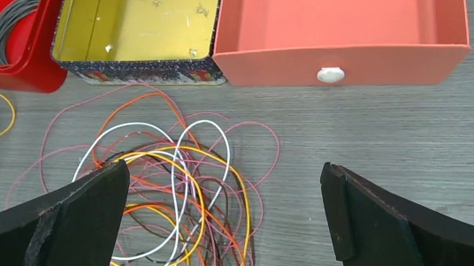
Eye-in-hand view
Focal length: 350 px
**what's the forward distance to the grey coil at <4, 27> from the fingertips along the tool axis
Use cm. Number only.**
28.7

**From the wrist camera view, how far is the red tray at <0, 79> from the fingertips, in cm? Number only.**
33.6

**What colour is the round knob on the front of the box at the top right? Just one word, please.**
White

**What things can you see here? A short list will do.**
Tangled cords, open containers, a grey coil, gripper fingers

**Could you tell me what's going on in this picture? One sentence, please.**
A gripper's two dark fingers reach over a grey wood-grain surface with a tangle of colourful cords and some open containers on it.

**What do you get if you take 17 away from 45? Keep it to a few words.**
It's 28

